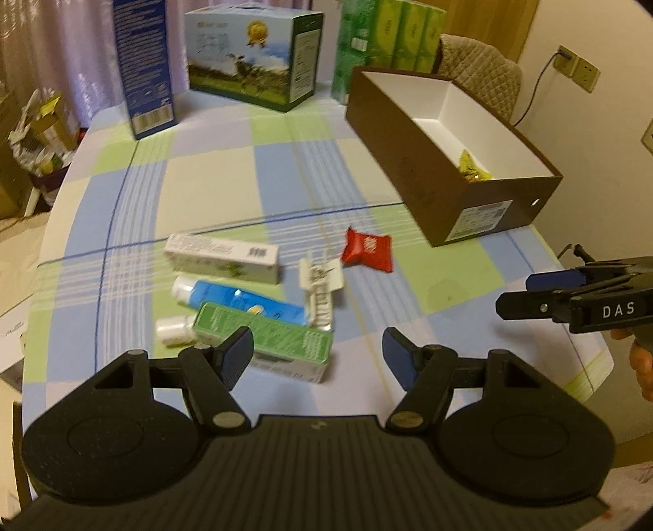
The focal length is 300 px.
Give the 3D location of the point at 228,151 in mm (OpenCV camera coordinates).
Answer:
(-153, -180, 465)

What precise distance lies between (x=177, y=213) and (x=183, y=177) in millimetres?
78

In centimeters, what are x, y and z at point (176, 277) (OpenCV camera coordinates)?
(-16.7, 1.9, 32.3)

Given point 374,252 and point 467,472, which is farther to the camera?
point 374,252

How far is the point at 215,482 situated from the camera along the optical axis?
4.1cm

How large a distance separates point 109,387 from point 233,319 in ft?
0.569

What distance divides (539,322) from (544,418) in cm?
39.8

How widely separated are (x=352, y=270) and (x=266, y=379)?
0.529 feet

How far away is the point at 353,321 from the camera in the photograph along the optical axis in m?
0.325

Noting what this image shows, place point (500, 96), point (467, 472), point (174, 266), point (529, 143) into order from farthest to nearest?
point (500, 96) > point (529, 143) > point (174, 266) > point (467, 472)

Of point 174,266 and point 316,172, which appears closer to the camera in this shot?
point 174,266

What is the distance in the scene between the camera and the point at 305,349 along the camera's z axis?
0.234m

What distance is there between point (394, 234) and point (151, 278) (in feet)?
1.029

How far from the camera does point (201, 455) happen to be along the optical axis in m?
0.049

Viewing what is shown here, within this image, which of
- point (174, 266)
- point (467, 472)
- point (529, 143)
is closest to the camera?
point (467, 472)

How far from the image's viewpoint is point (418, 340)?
320 millimetres

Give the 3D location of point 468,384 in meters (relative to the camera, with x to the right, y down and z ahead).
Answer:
(0.047, 0.040, 0.084)

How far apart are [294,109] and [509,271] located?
19.84 inches

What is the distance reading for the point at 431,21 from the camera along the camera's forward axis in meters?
0.489

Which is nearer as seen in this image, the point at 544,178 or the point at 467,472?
the point at 467,472

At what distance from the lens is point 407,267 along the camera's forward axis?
374 millimetres

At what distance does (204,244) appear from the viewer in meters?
0.309

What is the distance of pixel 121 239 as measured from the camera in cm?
33.9
